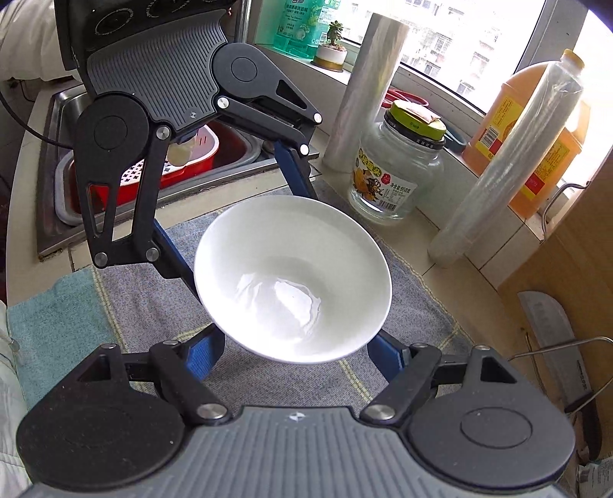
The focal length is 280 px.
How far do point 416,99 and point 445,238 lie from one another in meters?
0.261

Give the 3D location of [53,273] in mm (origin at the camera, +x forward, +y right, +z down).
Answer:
(223, -259, 12)

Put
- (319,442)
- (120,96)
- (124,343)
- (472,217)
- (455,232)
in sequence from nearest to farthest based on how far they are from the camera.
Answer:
(319,442) → (120,96) → (124,343) → (472,217) → (455,232)

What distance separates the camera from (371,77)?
305mm

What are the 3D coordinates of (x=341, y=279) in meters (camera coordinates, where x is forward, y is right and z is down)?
(0.171, 0.027, 0.010)

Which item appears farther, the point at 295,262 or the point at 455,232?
the point at 455,232

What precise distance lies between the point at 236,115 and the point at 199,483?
0.166m

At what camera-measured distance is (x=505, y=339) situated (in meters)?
0.299

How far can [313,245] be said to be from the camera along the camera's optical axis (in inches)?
7.01

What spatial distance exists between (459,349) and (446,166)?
0.248m

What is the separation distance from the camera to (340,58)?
45.4cm

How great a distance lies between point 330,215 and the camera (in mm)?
174

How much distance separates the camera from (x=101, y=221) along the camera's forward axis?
0.267m

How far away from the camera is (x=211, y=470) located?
0.121ft

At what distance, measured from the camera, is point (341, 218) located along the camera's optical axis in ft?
0.566

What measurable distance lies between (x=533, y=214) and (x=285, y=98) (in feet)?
1.177

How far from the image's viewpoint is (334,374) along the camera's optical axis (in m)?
0.232

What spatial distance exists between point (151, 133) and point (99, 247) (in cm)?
6.4

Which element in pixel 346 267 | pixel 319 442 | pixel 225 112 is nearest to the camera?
pixel 319 442

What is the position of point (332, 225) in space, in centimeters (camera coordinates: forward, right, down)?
(17.5, 2.3, -2.3)

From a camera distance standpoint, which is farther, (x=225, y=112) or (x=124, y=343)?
(x=124, y=343)

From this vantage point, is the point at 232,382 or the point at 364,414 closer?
the point at 364,414

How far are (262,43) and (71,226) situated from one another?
57.7 centimetres
